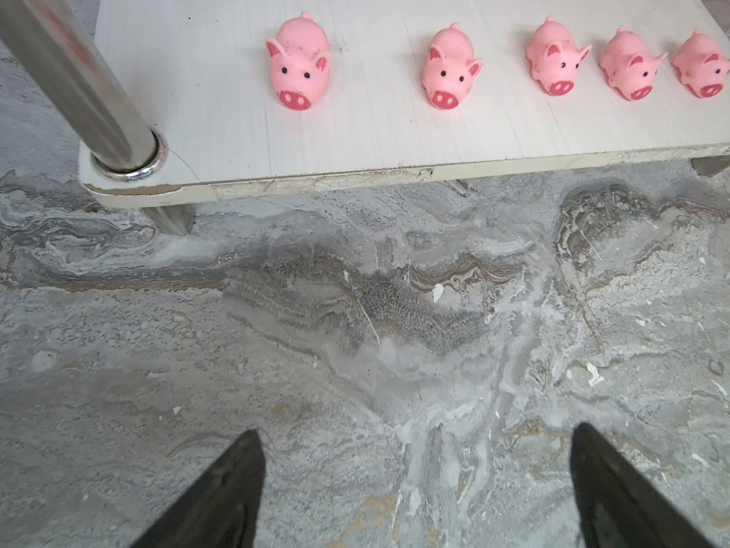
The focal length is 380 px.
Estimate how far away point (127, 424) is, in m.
0.190
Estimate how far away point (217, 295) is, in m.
0.224
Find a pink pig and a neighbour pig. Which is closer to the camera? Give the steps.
Pink pig: at (298, 49), depth ~ 19.6 cm
Neighbour pig: at (629, 63), depth ~ 26.3 cm
Compare the depths: 19.6 < 26.3
Answer: pink pig
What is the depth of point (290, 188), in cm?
20.2
